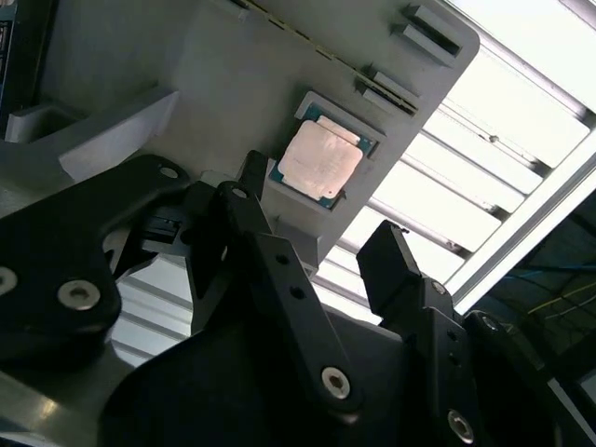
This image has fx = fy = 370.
- What distance separates the spot at [52, 426] from the camera, in centimeters? Roughly is fine.
- Approximately 5 centimeters.
- What's the distance to the spot at [214, 345] from the camera position, in centimeters? Roughly is fine.
- Approximately 7 centimeters.
- Which is the more distant of the spot at [56, 275] and the spot at [331, 120]?
- The spot at [331, 120].
- So how far away from us is the spot at [432, 314] in this picture, in centimeters? Roughly is fine.
- Approximately 10 centimeters.
- camera to the spot at [196, 34] distance pls
Report lengths in centimeters. Roughly is fine.
- Approximately 21 centimeters.
- Find the distance between the spot at [314, 20] and the camera. Report lengths in centimeters. Roughly is fine.
- Approximately 20 centimeters.
- Give an estimate of the distance between the spot at [314, 20] and the spot at [196, 34]. Report lengths in centimeters. Roughly is fine.
- Approximately 7 centimeters.
